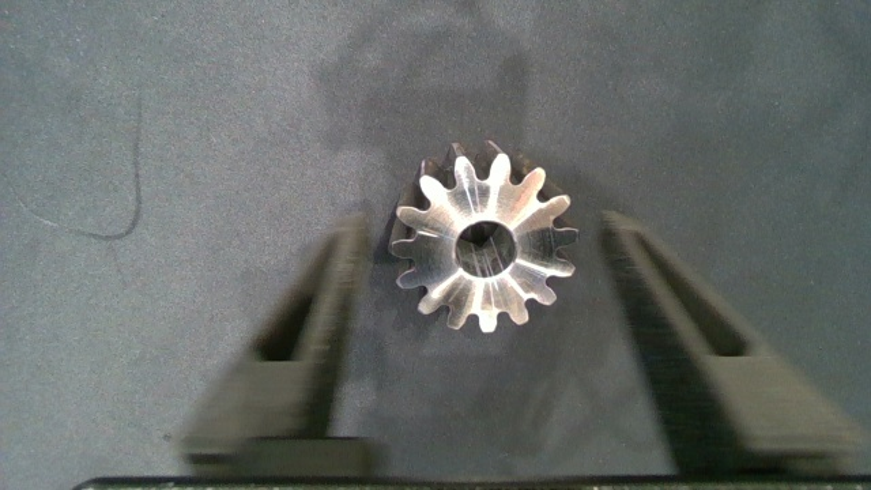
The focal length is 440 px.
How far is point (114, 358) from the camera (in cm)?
15.9
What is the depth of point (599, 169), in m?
0.139
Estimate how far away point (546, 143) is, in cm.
13.6
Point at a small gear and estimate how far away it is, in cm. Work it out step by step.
Pixel: (482, 244)
Edge pixels: (448, 307), (521, 171)
Size in pixels = sqrt((521 - 448)**2 + (307 - 171)**2) = 154 px
Real size ~ 3.8 cm
Distance = focal length * real size / size in pixels = 440 * 3.8 / 154 = 10.9 cm
